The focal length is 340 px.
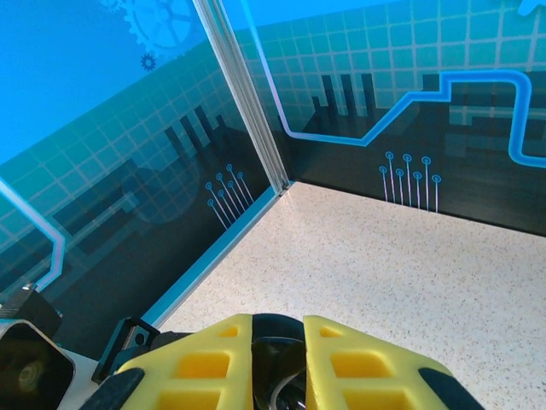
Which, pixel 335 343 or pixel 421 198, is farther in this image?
pixel 421 198

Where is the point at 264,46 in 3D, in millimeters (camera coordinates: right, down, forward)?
(-19, -338, 694)

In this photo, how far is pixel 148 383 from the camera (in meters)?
0.058

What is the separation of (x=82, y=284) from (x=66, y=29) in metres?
0.450

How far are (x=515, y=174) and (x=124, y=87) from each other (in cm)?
69.9

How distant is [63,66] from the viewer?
0.544m

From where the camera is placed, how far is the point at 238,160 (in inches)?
33.78

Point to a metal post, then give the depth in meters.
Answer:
(247, 111), 0.824 meters

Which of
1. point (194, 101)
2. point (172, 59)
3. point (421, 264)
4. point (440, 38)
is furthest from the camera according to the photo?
point (194, 101)

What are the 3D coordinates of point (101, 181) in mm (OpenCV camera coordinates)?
(-325, -51, 627)

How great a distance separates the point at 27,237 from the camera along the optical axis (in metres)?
0.560

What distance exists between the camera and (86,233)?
2.058ft

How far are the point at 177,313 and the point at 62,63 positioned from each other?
20.19 inches

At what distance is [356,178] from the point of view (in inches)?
30.78

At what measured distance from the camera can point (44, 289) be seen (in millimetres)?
596

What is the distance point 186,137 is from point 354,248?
43.4 centimetres

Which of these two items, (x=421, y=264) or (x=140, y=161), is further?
(x=140, y=161)

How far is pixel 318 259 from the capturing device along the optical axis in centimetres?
69.9
